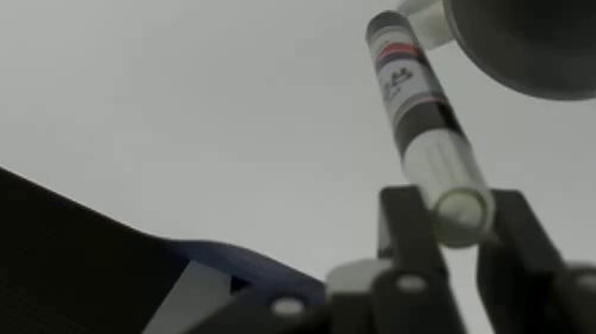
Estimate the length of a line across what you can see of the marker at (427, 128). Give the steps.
True span ≈ 1.4 cm
Edges: (396, 144), (454, 115)
Span in pixels = √((454 - 396)² + (144 - 115)²) = 65 px
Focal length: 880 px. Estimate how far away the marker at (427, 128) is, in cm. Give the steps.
Depth = focal length × true span / span in pixels = 880 × 1.4 / 65 = 19.0 cm
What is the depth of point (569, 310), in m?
0.122
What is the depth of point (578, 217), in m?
0.508
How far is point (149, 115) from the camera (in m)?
0.570
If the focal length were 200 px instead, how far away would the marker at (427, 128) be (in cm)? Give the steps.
Depth = focal length × true span / span in pixels = 200 × 1.4 / 65 = 4.3 cm
